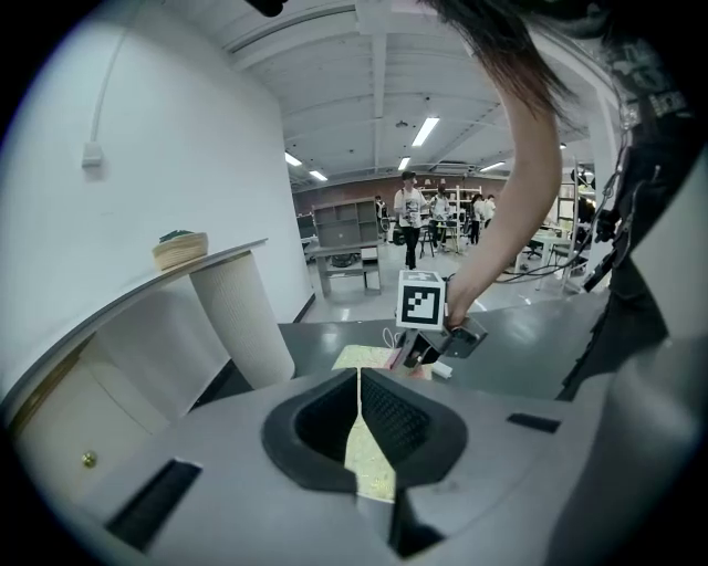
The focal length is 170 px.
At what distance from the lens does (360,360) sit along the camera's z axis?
42.1 centimetres

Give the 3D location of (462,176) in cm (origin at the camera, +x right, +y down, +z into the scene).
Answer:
(368.7, -372.3, 450.1)

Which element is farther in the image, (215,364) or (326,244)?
(326,244)

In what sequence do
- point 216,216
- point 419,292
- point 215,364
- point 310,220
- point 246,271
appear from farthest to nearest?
point 310,220, point 216,216, point 215,364, point 246,271, point 419,292

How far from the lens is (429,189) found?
15.536 feet

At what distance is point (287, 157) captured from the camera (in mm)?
2639

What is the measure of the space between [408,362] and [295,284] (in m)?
1.905

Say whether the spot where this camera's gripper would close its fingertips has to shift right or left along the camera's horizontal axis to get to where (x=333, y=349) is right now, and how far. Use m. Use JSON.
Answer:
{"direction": "left", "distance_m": 0.147}

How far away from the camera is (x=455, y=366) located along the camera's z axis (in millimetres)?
800

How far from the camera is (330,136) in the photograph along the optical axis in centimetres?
276.2

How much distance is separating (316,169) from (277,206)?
3.713m

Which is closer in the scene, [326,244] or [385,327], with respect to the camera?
[385,327]

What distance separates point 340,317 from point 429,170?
5.712m

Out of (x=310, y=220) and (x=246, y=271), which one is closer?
(x=246, y=271)

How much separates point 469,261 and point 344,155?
487.5 cm

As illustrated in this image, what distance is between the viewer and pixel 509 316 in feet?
3.425

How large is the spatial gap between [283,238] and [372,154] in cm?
379.0

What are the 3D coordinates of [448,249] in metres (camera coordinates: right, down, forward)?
(2.387, -0.918, 3.871)

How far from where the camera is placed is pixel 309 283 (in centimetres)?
233.5

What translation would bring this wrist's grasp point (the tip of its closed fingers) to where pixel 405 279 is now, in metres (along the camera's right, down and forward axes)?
(0.064, -0.062, 0.119)

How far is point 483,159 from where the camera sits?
370.8 cm

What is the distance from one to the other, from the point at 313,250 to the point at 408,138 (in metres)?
3.484

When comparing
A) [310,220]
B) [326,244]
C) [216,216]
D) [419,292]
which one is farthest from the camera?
[310,220]

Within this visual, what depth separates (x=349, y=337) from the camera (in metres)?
1.153

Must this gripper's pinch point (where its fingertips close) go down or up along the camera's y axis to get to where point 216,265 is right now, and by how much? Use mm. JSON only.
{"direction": "up", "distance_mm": 123}

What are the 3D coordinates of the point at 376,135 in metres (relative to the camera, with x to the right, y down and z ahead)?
(0.437, -2.978, 2.636)

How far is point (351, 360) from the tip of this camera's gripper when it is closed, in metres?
0.351
